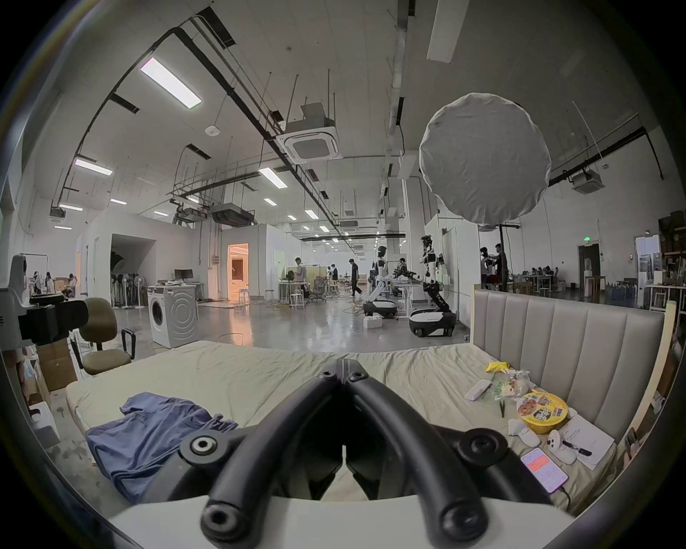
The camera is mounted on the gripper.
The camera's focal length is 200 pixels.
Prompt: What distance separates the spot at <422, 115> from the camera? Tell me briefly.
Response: Estimated at 4.10 meters.

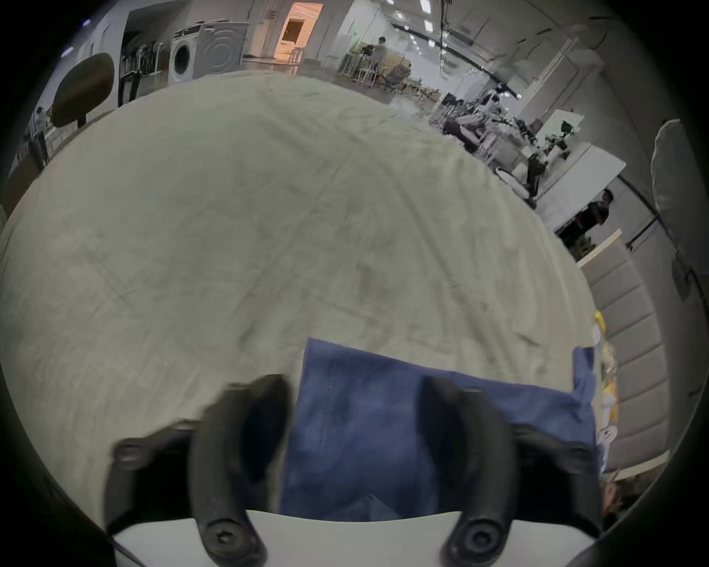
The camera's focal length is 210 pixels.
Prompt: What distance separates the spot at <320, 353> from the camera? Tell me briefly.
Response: Estimated at 0.12 meters.

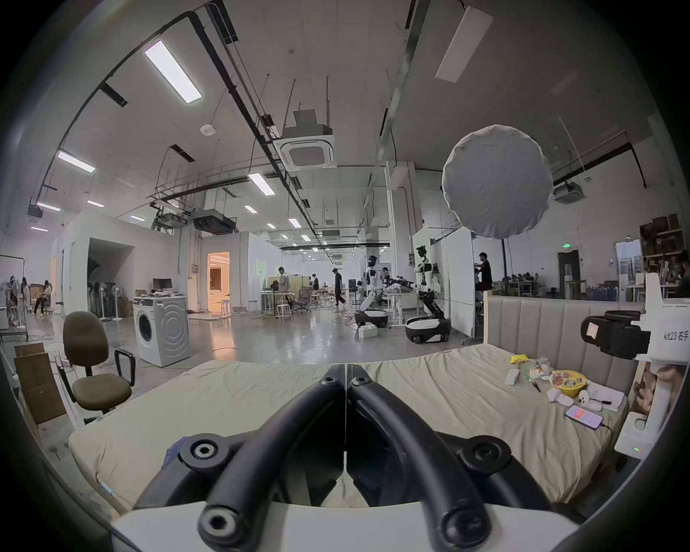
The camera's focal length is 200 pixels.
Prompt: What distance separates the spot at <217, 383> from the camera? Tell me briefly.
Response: Estimated at 0.82 meters.

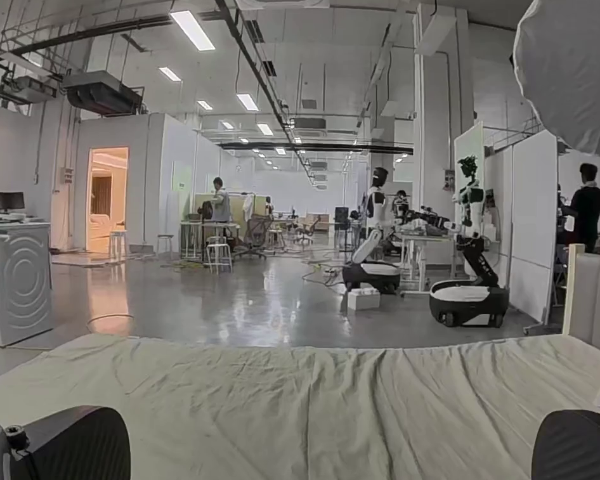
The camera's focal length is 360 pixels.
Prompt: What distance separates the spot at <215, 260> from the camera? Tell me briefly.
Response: Estimated at 6.00 meters.

